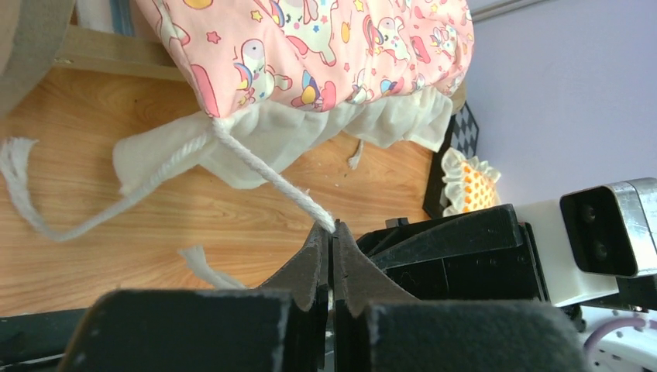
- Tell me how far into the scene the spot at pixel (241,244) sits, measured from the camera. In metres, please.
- About 0.363 m.
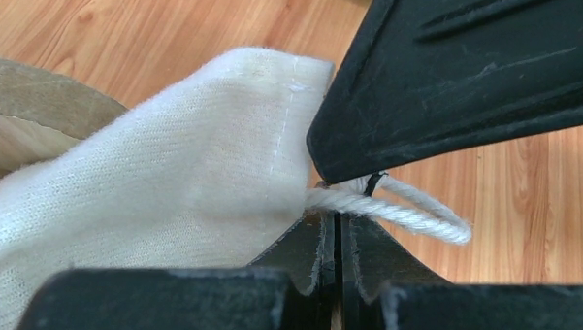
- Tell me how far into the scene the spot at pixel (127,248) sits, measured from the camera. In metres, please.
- About 0.095 m.
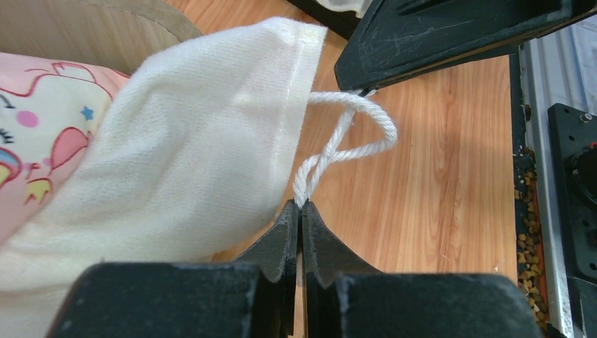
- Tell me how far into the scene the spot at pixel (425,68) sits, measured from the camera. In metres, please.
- About 0.123 m.
